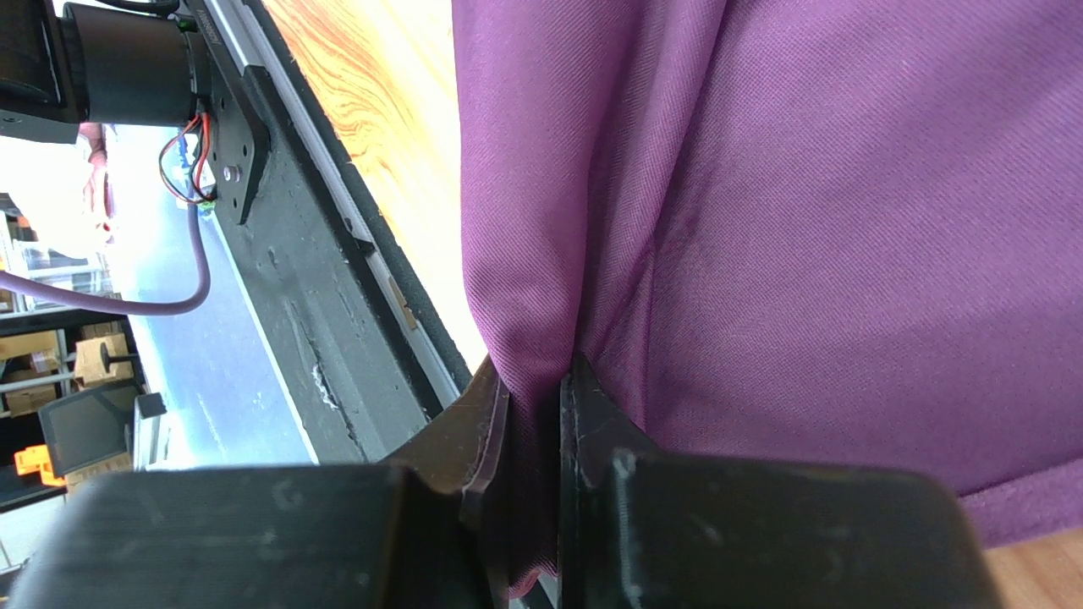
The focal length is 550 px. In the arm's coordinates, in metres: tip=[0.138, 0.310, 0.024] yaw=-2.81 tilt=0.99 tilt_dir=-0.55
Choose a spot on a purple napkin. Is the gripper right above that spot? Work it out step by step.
Purple napkin: at (772, 174)
Going straight down, the gripper lands at: (565, 354)
Offset right in the image: about 0.057 m
Offset up in the image: about 0.049 m
Image right, in the arm's axes = (cos(yaw), sin(yaw)) = (cos(-2.81), sin(-2.81)) = (-0.946, -0.326)
Image up, in the arm's axes = (-sin(yaw), cos(yaw)) = (0.326, -0.946)
Move = offset right * image right + offset up * image up = 0.057 * (-0.946, -0.326) + 0.049 * (0.326, -0.946) = (-0.038, -0.065) m
New position = tip + move = (0.138, 0.310) + (-0.038, -0.065) = (0.100, 0.245) m
Length of the move = sqrt((-0.038)^2 + (-0.065)^2) = 0.075 m
Lined up (within 0.02 m)? 0.075 >= 0.02, so no
